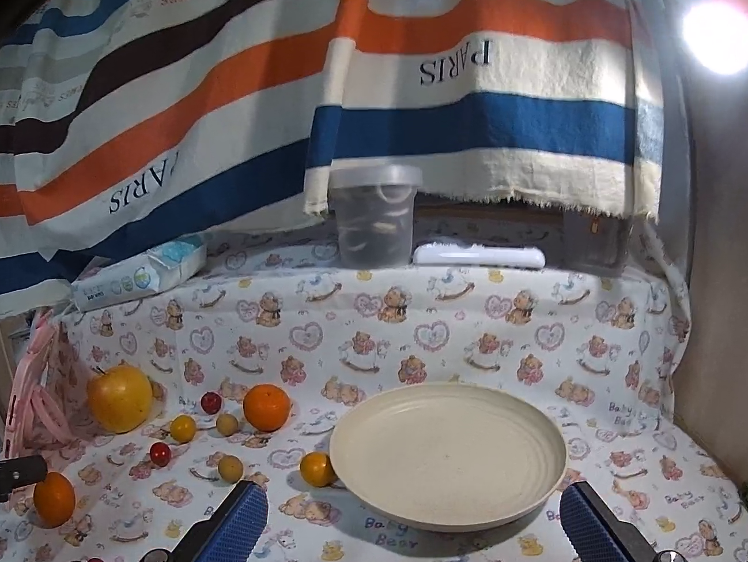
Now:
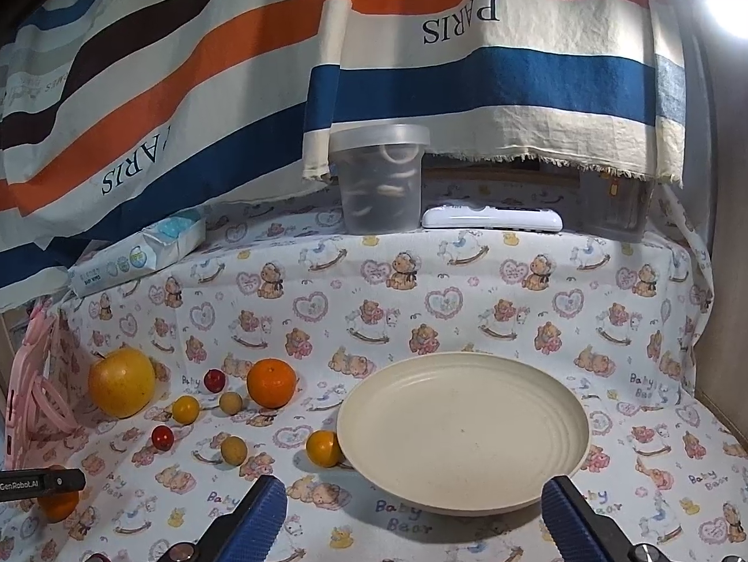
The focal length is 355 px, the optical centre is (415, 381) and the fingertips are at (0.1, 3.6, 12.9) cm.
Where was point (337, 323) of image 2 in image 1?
[331, 353]
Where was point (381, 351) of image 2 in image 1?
[371, 381]
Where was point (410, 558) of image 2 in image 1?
out of view
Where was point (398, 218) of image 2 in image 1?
[391, 254]
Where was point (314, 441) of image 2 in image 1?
[307, 463]
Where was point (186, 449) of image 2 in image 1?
[183, 466]
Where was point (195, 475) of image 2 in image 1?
[192, 490]
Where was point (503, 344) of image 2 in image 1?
[487, 375]
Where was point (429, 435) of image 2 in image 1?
[416, 459]
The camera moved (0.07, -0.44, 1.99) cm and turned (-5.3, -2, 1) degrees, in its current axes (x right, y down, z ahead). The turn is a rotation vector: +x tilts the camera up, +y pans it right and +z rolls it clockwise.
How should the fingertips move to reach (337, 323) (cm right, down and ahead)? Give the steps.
Same point in image 1: (331, 353)
Lens distortion: small
With the camera's turn undone = (331, 353) rotated by (5.3, 2, -1) degrees = (342, 321)
Disparity in x = 342 - 337 = 5 px, too small to triangulate
Estimated depth ≈ 35.0 cm
Right of the camera = (x - centre x) · depth / focal length = (337 - 415) · 35.0 / 355 = -7.7 cm
Down from the camera = (y - centre y) · depth / focal length = (323 - 381) · 35.0 / 355 = -5.7 cm
Offset = (right, down, depth) - fingertips = (-7.7, -5.7, 35.0) - (0.1, 3.6, 12.9) = (-7.8, -9.3, 22.1) cm
If I closed now, would that point be between the fingertips? no
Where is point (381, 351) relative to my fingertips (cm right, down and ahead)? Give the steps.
Same point in image 1: (371, 381)
Lens distortion: small
With the camera's turn undone = (371, 381) rotated by (5.3, 2, -1) degrees = (383, 349)
Disparity in x = 383 - 381 = 2 px, too small to triangulate
Estimated depth ≈ 36.1 cm
Right of the camera = (x - centre x) · depth / focal length = (381 - 415) · 36.1 / 355 = -3.5 cm
Down from the camera = (y - centre y) · depth / focal length = (351 - 381) · 36.1 / 355 = -3.1 cm
Offset = (right, down, depth) - fingertips = (-3.5, -3.1, 36.1) - (0.1, 3.6, 12.9) = (-3.6, -6.7, 23.2) cm
If I closed now, would that point be between the fingertips? no
